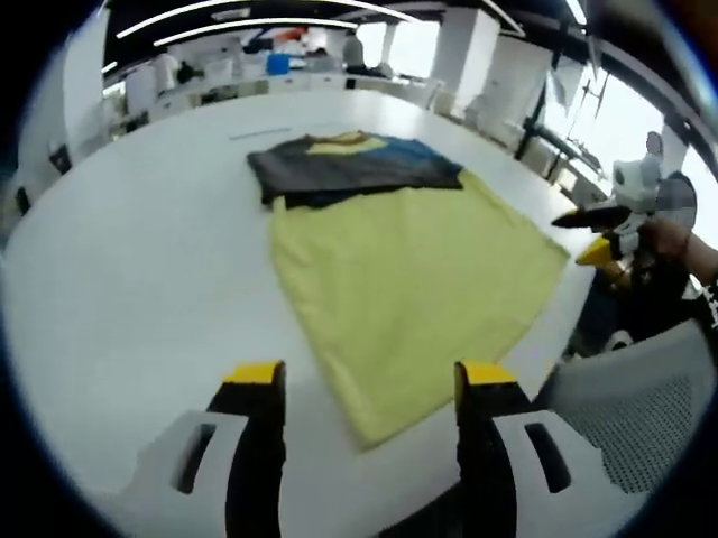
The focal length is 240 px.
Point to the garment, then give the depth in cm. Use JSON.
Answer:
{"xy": [408, 263], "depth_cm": 20.8}

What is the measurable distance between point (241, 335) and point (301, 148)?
307mm

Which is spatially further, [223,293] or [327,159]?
[327,159]

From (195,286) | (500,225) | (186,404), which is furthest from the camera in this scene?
(500,225)

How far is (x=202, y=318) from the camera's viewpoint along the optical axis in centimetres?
14.0

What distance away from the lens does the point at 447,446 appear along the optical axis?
0.109 m

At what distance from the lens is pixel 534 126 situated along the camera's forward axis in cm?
58.8

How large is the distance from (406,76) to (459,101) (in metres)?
1.005

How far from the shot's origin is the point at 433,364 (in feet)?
0.484

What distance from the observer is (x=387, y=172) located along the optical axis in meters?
0.315

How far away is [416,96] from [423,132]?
7.152 ft

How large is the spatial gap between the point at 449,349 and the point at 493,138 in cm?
495.0

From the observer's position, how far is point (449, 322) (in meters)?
0.173

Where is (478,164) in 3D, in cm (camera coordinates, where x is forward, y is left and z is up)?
(44.5, -23.9, 21.5)

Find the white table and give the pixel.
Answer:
[145, 246]

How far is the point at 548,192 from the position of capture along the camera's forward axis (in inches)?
17.94

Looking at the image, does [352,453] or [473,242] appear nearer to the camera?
[352,453]

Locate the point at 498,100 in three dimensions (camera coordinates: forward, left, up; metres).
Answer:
(3.221, -2.484, 3.096)

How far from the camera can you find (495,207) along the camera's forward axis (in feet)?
1.038
